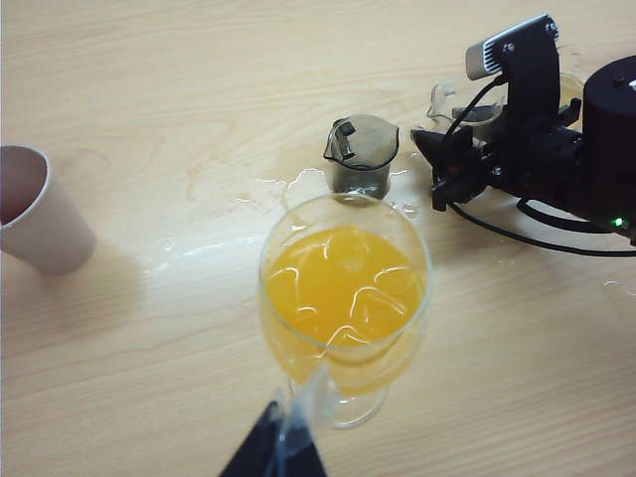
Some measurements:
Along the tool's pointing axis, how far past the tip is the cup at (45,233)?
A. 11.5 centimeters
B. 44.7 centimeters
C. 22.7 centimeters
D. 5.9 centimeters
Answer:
C.
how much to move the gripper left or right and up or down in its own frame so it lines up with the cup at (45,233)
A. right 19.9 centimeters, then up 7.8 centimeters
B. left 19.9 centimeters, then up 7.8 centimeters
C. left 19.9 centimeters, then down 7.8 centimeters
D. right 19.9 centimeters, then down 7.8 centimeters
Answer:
C.
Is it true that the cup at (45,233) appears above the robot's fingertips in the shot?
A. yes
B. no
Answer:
A.
